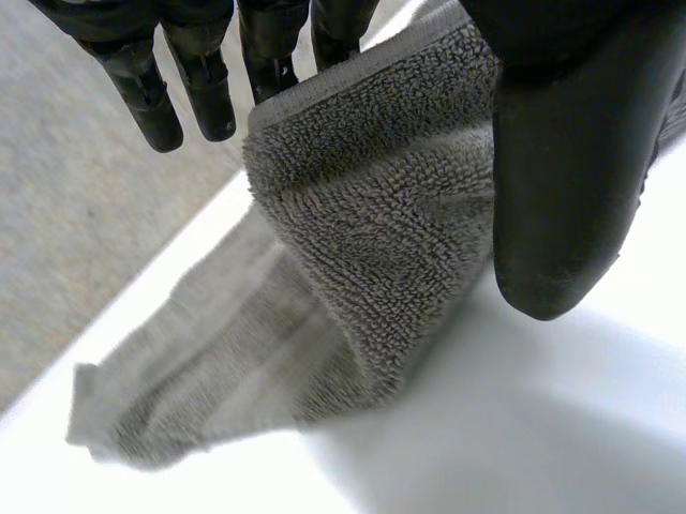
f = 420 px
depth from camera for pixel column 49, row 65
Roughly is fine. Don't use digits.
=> Fifty-two centimetres
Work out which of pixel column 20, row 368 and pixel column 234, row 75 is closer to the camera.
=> Pixel column 20, row 368
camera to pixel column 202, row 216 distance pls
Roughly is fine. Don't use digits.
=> Sixty centimetres
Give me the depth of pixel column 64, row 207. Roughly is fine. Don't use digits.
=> Fifty-four centimetres
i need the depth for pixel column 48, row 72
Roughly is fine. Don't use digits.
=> Fifty-two centimetres
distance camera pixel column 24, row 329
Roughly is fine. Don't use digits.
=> Fifty-three centimetres
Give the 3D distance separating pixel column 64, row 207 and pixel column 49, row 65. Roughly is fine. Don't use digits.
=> Seventeen centimetres
